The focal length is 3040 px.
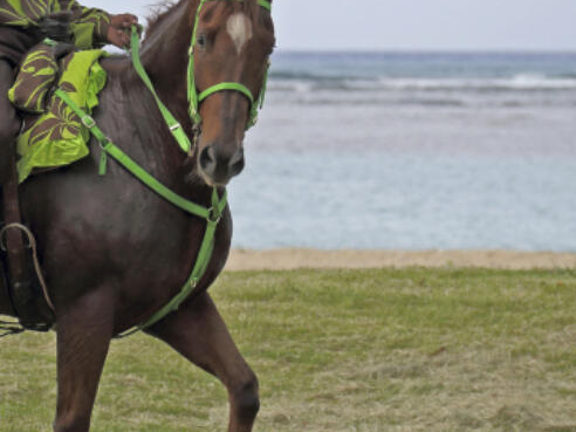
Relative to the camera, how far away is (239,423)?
1265cm

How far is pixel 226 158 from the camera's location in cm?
1134

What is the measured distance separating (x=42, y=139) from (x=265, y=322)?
13531 mm

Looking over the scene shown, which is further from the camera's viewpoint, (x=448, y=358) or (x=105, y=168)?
(x=448, y=358)

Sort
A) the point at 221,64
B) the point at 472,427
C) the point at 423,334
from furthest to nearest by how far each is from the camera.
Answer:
the point at 423,334 > the point at 472,427 > the point at 221,64

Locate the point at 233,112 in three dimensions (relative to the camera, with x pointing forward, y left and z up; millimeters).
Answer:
(11597, 208, 393)

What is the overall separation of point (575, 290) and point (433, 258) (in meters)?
8.16

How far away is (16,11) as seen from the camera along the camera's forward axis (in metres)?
13.4

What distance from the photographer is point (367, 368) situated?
77.6 ft

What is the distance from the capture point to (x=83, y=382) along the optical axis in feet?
41.1

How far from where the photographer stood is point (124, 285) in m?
12.5

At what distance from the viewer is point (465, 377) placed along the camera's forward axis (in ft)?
75.6

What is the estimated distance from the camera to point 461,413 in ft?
69.3

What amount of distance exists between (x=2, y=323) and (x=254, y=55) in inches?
101

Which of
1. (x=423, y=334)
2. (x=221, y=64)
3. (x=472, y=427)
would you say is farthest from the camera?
(x=423, y=334)

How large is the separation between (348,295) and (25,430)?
8.11m

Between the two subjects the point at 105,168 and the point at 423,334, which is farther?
the point at 423,334

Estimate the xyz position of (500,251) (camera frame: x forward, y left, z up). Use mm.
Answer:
(38840, -2702, -445)

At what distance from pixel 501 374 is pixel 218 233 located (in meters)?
10.6

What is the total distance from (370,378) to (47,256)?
34.8 feet

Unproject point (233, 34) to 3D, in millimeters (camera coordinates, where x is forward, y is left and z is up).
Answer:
(11822, 212, 707)

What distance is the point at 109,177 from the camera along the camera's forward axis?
12.6 meters

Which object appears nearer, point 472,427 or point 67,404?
point 67,404
